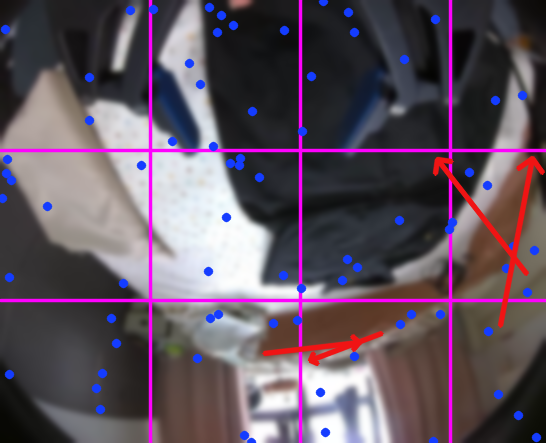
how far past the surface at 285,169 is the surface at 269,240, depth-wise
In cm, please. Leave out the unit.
12.9
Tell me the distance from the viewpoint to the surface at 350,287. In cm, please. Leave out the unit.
59.0
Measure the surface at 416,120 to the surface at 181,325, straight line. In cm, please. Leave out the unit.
100.4
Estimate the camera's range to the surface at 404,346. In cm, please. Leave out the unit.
104.8
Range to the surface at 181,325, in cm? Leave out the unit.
74.4
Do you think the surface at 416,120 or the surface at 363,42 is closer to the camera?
surface at 363,42
